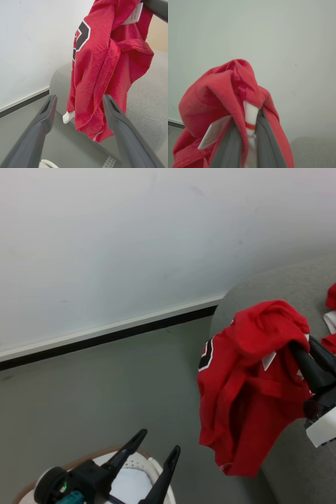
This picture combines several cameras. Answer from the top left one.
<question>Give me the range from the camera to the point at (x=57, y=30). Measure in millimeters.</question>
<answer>Approximately 736 mm</answer>
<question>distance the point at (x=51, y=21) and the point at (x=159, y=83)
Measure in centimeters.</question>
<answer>Approximately 67.0 cm</answer>
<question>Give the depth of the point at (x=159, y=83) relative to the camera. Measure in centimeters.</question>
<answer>Approximately 51.6 cm</answer>
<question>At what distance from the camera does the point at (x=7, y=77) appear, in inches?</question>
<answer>Approximately 23.8 in</answer>
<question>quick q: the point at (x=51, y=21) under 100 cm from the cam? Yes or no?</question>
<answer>Yes</answer>
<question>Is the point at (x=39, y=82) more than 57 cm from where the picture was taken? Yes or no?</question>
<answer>Yes</answer>
